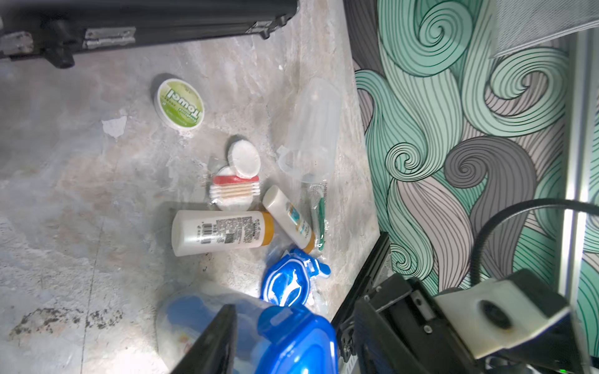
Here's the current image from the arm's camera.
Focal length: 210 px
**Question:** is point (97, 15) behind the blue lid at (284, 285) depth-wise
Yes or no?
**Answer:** No.

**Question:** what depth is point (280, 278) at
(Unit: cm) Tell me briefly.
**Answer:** Estimated at 30.9 centimetres.

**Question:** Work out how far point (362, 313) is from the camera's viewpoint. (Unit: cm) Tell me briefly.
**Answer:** Roughly 8.4 centimetres.

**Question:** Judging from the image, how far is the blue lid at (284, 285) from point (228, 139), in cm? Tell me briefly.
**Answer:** It's about 21.1 centimetres.

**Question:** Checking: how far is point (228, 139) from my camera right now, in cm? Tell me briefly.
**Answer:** Somewhere near 25.7 centimetres.

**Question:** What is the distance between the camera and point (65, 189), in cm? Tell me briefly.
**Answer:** It's roughly 15.2 centimetres from the lens.

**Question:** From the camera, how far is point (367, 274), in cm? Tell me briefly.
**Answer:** 57.8 centimetres.

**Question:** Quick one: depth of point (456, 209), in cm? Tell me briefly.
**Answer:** 60.1 centimetres, roughly.

